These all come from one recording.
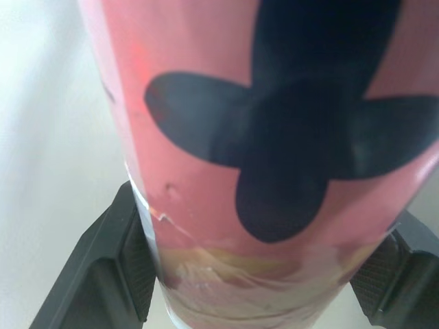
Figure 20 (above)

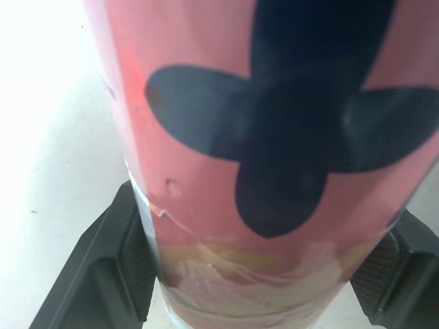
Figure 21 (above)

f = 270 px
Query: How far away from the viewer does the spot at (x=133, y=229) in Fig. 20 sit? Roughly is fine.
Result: It's 62 mm away.
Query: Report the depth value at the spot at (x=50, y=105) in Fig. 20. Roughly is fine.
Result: 142 mm from the camera.
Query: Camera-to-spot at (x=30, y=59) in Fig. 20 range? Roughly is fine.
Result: It's about 149 mm away.
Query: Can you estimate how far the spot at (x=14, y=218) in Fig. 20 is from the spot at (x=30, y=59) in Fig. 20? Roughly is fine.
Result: It's about 88 mm.
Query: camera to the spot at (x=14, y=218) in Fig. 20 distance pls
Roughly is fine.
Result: About 126 mm from the camera.
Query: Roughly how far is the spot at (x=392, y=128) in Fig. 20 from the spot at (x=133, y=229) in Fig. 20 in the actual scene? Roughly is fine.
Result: Approximately 56 mm.
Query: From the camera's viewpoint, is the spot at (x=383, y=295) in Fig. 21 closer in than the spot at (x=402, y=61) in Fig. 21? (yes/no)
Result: no
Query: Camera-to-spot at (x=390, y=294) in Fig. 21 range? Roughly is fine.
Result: Looks like 63 mm.
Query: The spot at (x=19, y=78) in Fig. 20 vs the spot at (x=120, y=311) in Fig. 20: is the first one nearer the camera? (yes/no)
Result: no
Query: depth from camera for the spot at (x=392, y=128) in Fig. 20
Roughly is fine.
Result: Depth: 46 mm.
